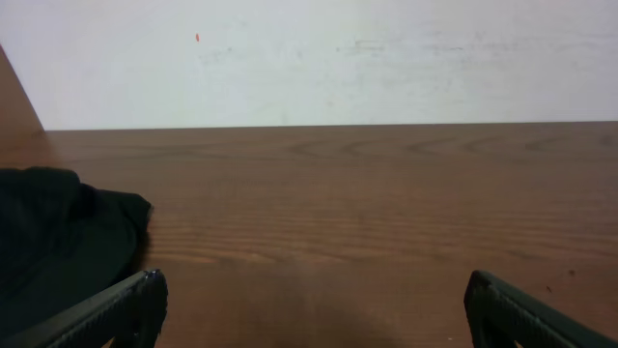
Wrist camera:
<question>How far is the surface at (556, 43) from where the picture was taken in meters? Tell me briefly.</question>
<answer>The camera is 0.536 m from the surface at (556, 43).</answer>
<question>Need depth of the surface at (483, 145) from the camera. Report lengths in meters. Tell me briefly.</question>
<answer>That's 0.531 m.</answer>
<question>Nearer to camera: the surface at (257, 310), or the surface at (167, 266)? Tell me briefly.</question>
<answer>The surface at (257, 310) sits closer.</answer>
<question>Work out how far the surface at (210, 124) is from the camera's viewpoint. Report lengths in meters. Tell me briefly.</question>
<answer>Approximately 0.625 m.</answer>
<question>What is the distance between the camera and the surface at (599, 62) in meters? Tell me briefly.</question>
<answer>0.551 m.</answer>
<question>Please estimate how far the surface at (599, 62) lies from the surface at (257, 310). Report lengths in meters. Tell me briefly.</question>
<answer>Around 0.699 m.</answer>
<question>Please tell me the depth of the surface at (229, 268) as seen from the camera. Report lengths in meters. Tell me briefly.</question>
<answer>Roughly 0.316 m from the viewpoint.</answer>
